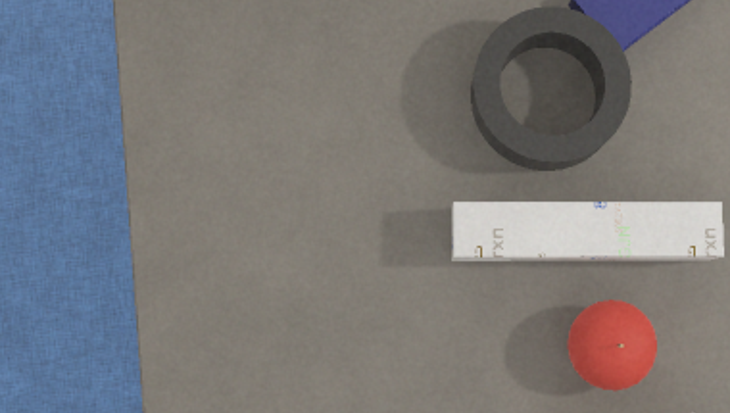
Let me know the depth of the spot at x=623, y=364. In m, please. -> around 0.791 meters
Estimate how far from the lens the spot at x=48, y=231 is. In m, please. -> around 1.583 meters
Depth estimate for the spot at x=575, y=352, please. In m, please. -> around 0.808 meters
